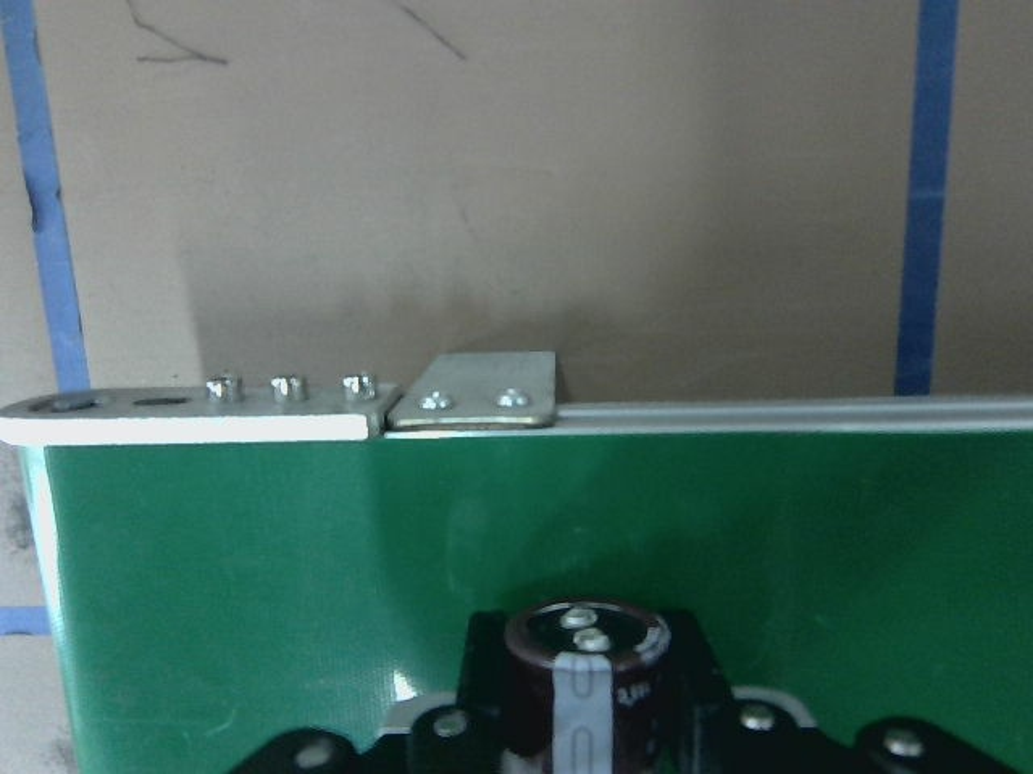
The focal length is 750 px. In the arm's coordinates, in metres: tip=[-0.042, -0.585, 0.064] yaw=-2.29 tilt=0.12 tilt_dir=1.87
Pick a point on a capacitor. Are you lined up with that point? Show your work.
Capacitor: at (583, 710)
Going straight down, the gripper lands at: (578, 657)
Offset right in the picture ~ 0.001 m
Offset up in the picture ~ 0.010 m, ignoring height (the point only appears below the landing spot because of the viewpoint)
Picture right, in the arm's axes = (cos(yaw), sin(yaw)) = (cos(-2.29), sin(-2.29)) = (-0.659, -0.752)
Picture up, in the arm's axes = (-sin(yaw), cos(yaw)) = (0.752, -0.659)
Move = offset right * picture right + offset up * picture up = 0.001 * (-0.659, -0.752) + 0.010 * (0.752, -0.659) = (0.007, -0.007) m
Goal = tip + move = (-0.042, -0.585) + (0.007, -0.007) = (-0.035, -0.592) m
Distance to move = sqrt(0.007**2 + (-0.007)**2) = 0.010 m
Lined up (within 0.02 m)? 0.010 < 0.02, so yes
